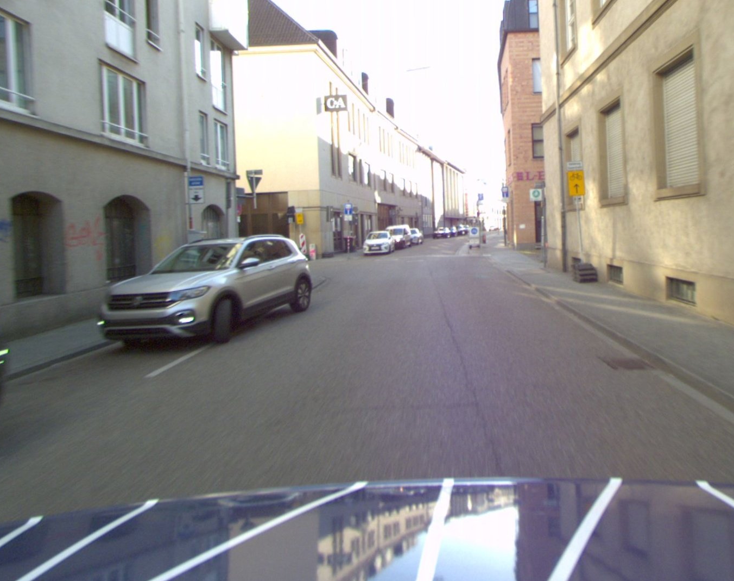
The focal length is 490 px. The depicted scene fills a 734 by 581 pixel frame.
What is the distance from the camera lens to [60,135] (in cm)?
958

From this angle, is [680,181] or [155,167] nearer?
[680,181]

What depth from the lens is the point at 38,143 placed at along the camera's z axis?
927 centimetres

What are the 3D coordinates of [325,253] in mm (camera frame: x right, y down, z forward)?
(-2117, -2230, 29526)

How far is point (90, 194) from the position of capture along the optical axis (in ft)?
34.9

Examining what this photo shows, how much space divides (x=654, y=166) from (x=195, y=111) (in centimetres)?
1255

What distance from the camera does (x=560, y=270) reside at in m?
14.8

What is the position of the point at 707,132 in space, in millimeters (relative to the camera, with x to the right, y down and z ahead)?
(4748, -2170, 5987)

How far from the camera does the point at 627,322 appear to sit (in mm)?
7311

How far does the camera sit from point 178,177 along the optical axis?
1380cm

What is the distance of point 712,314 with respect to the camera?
6.31 metres

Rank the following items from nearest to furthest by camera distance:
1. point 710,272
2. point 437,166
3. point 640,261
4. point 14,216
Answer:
1. point 710,272
2. point 640,261
3. point 14,216
4. point 437,166

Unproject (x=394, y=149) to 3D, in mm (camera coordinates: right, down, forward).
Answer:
(3135, -14399, 49436)

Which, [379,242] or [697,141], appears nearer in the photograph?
[697,141]

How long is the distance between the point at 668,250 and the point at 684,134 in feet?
6.27

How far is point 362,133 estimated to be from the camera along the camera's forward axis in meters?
38.9

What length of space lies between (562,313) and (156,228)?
975cm

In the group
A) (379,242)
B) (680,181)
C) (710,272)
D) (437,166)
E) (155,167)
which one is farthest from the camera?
(437,166)

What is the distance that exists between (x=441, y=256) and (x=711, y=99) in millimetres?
20402

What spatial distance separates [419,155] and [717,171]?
57.1 meters

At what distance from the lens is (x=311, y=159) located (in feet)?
94.5

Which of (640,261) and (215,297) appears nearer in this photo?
(215,297)

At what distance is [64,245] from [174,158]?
4402 millimetres
